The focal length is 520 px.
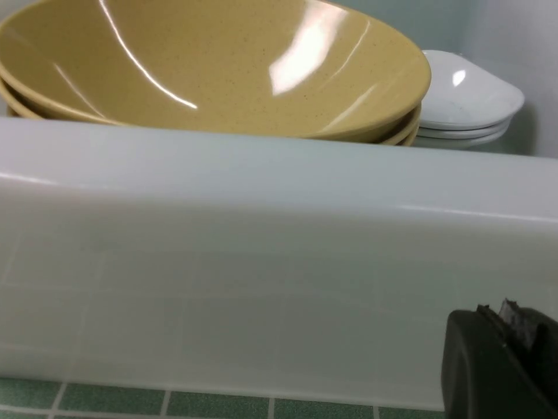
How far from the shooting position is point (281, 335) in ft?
0.607

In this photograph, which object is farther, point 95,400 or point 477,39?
point 477,39

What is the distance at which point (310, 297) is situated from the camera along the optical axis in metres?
0.163

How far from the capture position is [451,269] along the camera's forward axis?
14.4 centimetres

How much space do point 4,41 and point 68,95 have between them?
1.63 inches

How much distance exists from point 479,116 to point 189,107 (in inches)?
8.58

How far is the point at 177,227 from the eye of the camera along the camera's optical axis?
14.1 cm

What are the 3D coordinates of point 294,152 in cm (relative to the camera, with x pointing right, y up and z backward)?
(0.4, 1.6, -14.7)

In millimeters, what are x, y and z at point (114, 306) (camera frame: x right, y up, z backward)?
(-55, -33, -179)

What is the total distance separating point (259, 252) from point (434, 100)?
336mm

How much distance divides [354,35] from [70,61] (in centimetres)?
17.5

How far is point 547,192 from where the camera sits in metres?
0.139

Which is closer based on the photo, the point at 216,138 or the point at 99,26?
the point at 216,138

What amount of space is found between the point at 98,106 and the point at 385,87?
6.69 inches

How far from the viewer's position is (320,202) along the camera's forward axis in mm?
133

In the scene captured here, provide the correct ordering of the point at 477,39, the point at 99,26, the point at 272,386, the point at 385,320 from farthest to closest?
the point at 477,39, the point at 99,26, the point at 272,386, the point at 385,320

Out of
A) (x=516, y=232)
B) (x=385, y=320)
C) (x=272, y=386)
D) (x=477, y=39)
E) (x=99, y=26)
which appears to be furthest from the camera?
(x=477, y=39)

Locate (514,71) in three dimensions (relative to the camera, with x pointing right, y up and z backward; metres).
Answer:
(0.212, 0.124, -0.468)

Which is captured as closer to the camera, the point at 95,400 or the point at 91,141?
the point at 91,141

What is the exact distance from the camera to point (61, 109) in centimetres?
22.2

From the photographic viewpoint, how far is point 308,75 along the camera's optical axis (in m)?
0.360

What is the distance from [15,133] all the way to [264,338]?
103 millimetres

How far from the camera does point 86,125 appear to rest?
151 millimetres
